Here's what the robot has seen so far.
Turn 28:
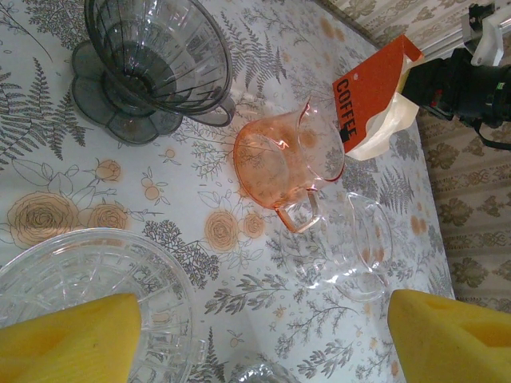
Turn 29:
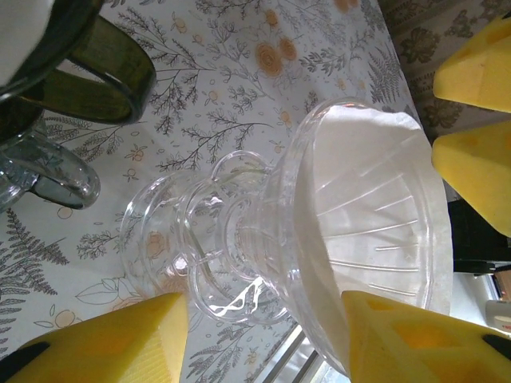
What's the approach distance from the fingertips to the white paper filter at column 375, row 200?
roughly 6.9 centimetres
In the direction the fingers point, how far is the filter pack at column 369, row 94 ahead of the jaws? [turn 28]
roughly 39.9 centimetres
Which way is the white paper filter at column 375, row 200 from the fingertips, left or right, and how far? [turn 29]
5.7 centimetres right
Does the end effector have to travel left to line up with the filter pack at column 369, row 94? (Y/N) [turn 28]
N
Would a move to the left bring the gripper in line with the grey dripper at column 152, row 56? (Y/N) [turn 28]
Y
